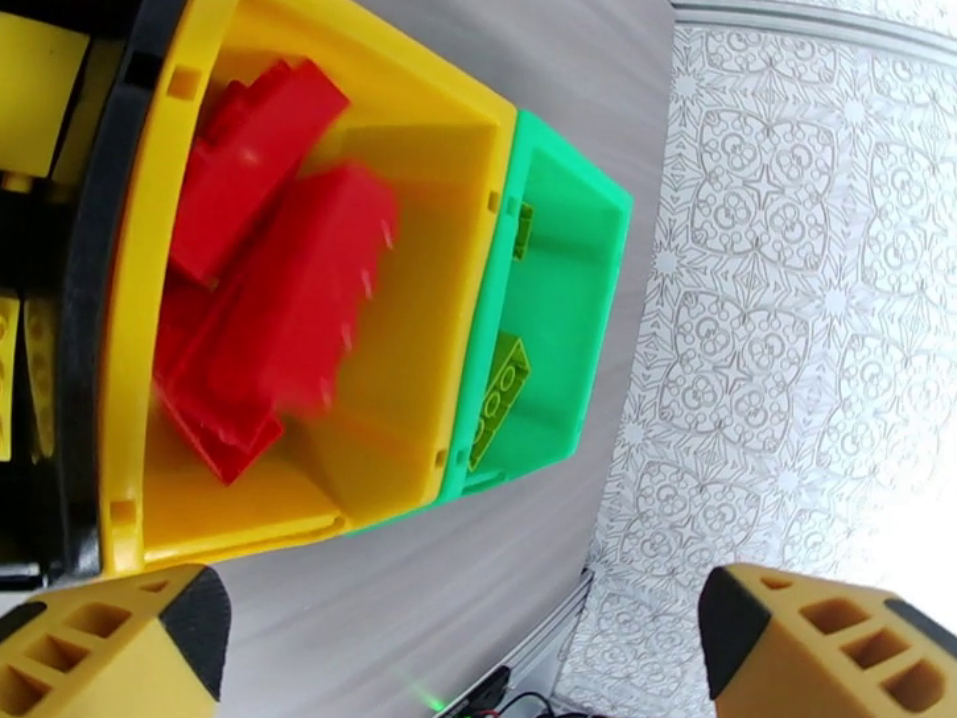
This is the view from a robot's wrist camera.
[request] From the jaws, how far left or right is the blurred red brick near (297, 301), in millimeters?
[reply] Left by 43 millimeters.
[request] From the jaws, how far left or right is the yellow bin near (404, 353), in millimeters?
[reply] Left by 16 millimeters.
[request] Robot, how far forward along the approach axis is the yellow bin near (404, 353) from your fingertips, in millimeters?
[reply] 112 millimeters.
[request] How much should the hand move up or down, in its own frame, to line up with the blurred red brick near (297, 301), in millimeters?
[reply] Up by 27 millimeters.
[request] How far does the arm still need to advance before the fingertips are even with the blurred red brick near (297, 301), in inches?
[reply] 3.1 inches.
